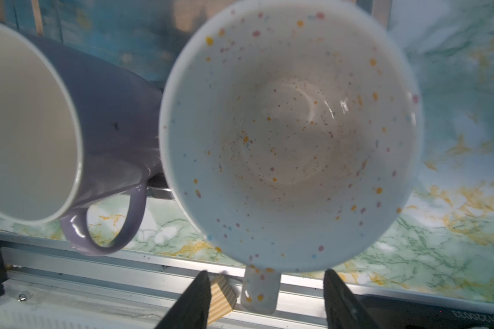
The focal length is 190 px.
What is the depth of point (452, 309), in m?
0.167
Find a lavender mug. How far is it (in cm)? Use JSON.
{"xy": [90, 145], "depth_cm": 8.9}
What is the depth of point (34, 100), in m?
0.119
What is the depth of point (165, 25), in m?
0.159
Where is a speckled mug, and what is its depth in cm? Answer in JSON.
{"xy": [292, 119], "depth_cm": 14.7}
